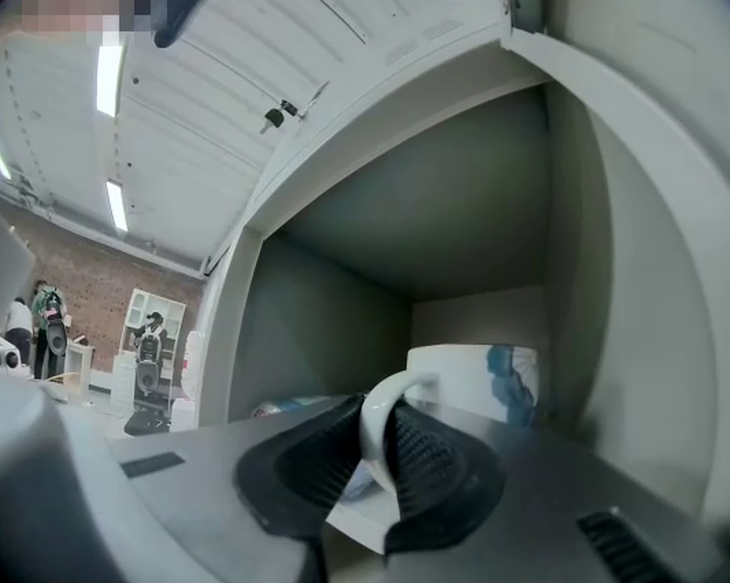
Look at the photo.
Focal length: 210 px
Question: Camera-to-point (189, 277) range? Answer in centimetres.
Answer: about 351.3 cm

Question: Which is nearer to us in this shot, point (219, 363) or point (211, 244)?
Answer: point (219, 363)

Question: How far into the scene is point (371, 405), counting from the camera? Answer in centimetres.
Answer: about 9.9 cm

